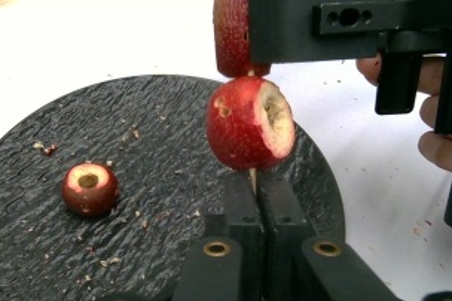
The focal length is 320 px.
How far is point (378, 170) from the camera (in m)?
0.238
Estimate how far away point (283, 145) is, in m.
0.087
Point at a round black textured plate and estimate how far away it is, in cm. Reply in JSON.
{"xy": [42, 260], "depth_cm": 16.1}
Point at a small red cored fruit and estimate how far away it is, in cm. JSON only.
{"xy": [89, 184], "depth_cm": 18.1}
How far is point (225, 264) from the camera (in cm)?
6.6
